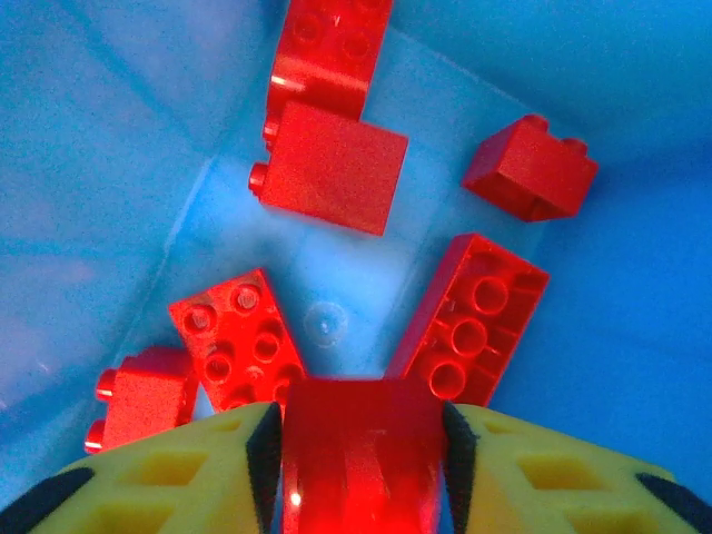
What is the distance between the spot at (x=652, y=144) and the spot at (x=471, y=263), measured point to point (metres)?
I'd say 0.066 metres.
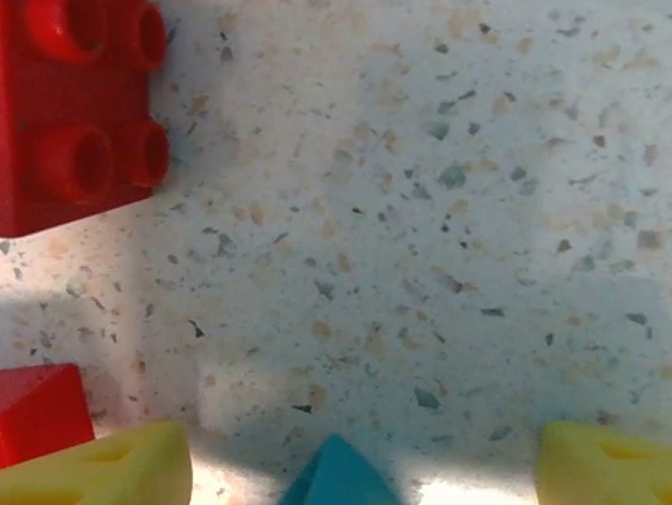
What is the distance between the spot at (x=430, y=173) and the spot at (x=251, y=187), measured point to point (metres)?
I'd say 0.027 metres.
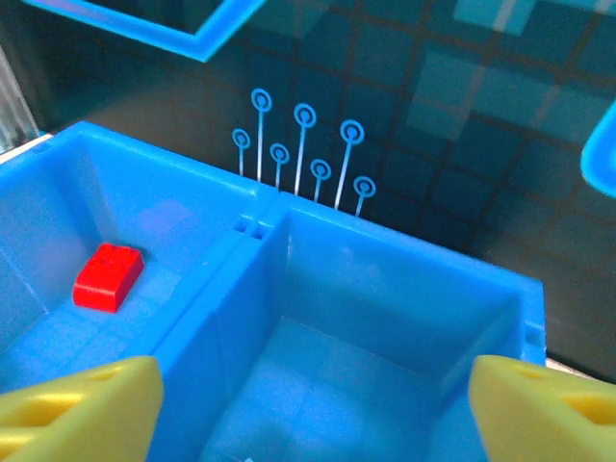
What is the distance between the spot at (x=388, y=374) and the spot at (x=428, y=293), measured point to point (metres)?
I'd say 0.083 metres.
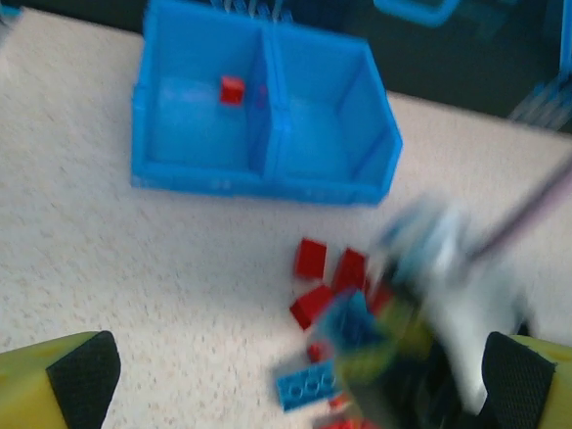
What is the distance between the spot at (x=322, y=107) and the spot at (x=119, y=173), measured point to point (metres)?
I'd say 0.331 metres.
